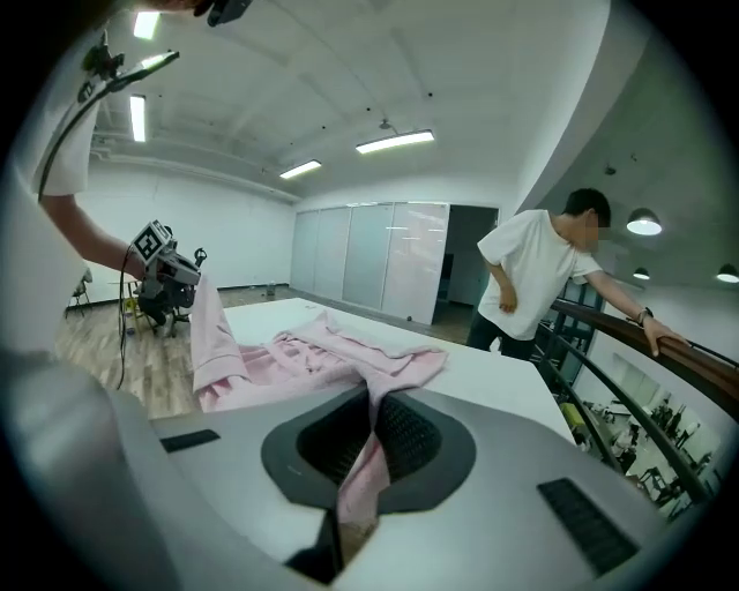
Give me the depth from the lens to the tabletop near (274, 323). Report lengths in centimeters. 58.4
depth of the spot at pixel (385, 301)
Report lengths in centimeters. 363.0
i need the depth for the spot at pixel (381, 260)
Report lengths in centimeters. 354.9
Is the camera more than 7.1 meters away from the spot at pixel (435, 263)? No.
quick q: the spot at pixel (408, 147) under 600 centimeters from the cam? Yes.
